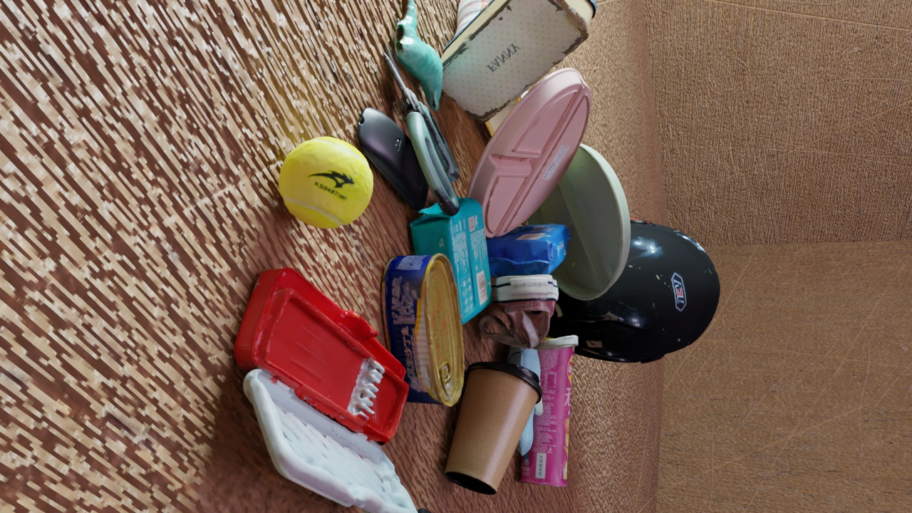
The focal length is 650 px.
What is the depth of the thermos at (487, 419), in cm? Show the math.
Edges: (508, 362), (479, 493)
Real size across the view: about 15.1 cm
Apparent size = sqrt((508 - 479)^2 + (493 - 362)^2) = 134 px
Distance from the camera = focal length * real size / apparent size = 650 * 15.1 / 134 = 73.2 cm
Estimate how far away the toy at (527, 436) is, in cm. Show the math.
Edges: (512, 348), (525, 455)
Real size across the view: about 14.7 cm
Apparent size = sqrt((525 - 512)^2 + (455 - 348)^2) = 108 px
Distance from the camera = focal length * real size / apparent size = 650 * 14.7 / 108 = 88.5 cm
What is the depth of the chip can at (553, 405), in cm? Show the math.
Edges: (553, 338), (543, 484)
Real size across the view: about 21.8 cm
Apparent size = sqrt((553 - 543)^2 + (484 - 338)^2) = 146 px
Distance from the camera = focal length * real size / apparent size = 650 * 21.8 / 146 = 97.1 cm
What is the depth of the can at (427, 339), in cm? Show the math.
Edges: (418, 255), (428, 402)
Real size across the view: about 14.1 cm
Apparent size = sqrt((428 - 418)^2 + (402 - 255)^2) = 147 px
Distance from the camera = focal length * real size / apparent size = 650 * 14.1 / 147 = 62.3 cm
